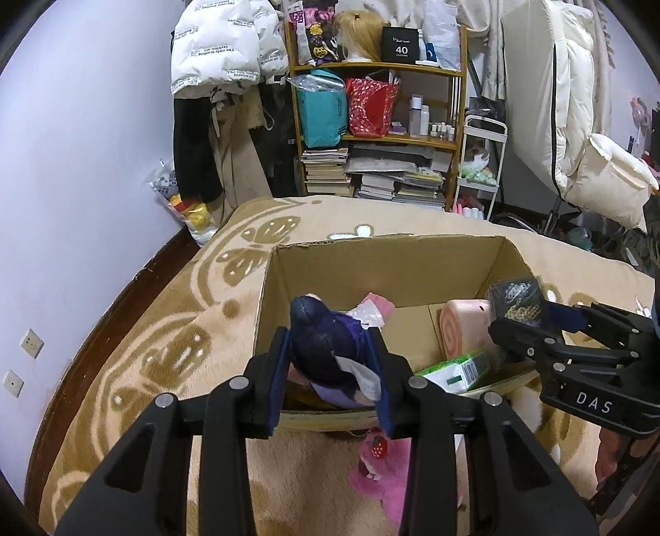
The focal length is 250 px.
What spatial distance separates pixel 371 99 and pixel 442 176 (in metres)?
0.479

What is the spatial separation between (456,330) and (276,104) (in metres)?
1.187

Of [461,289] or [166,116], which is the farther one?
[166,116]

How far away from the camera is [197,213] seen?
1.006 meters

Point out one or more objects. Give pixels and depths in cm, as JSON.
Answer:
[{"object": "pink swiss-roll plush", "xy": [462, 326], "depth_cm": 21.6}, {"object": "cardboard box", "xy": [372, 257], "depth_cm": 23.7}, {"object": "beige rug", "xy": [136, 363], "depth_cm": 25.9}, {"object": "pink plush toy", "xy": [378, 473], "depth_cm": 15.2}, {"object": "green tissue pack", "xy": [458, 369], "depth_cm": 14.8}, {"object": "plush doll", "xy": [331, 346], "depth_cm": 10.1}]

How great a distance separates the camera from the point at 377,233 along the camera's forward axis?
0.429 meters

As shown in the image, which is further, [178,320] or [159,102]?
[159,102]

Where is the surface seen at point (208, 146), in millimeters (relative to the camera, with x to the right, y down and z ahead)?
(-465, -482, 843)

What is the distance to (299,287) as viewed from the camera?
0.265 metres

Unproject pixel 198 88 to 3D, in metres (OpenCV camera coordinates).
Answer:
(-0.392, -0.553, 0.560)

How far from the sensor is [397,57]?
68.8 centimetres

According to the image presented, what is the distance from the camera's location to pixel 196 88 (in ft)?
1.820

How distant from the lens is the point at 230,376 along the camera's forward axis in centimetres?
24.8

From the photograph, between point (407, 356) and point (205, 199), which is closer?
point (407, 356)

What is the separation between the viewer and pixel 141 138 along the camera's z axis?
766 mm

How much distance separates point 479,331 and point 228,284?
0.339 m

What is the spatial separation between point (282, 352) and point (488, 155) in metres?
1.166

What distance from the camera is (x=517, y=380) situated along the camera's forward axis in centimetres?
12.9
